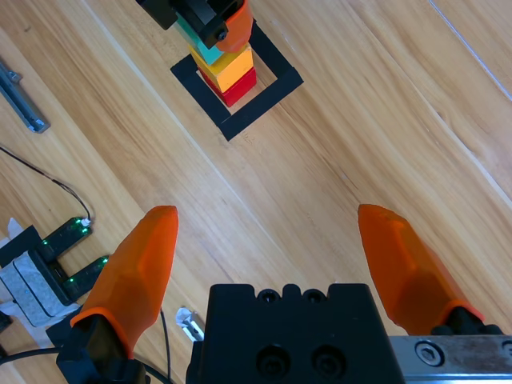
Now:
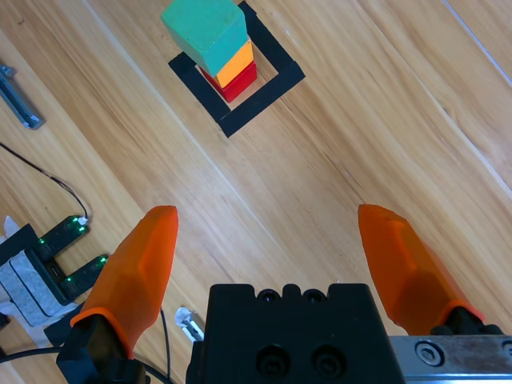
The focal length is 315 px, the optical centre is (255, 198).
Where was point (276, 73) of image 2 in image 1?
[275, 78]
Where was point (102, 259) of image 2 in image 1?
[104, 260]
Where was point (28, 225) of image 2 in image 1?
[31, 226]
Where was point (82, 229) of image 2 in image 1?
[84, 230]
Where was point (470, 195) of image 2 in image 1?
[465, 197]
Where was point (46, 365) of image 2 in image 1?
[47, 365]
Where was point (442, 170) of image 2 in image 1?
[437, 172]
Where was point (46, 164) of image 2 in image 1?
[50, 167]
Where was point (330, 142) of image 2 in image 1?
[327, 146]
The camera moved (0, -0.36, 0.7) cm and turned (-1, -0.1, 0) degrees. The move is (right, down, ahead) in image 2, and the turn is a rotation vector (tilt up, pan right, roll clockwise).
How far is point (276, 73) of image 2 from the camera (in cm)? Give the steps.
Same point in image 1: (275, 78)
Lens distortion: small
Corrected for the turn = (275, 78) rotated by (1, 0.1, 0) degrees = (276, 72)
Shift in y = 72 - 73 = -1 px, too small to triangulate
Depth by eye: about 32.3 cm
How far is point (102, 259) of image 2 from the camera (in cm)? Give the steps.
Same point in image 1: (104, 260)
Lens distortion: small
Corrected for the turn = (104, 260) rotated by (1, 0.1, 0) degrees = (105, 254)
Shift in y = 254 - 259 = -5 px, too small to triangulate
Depth by eye: about 32.6 cm
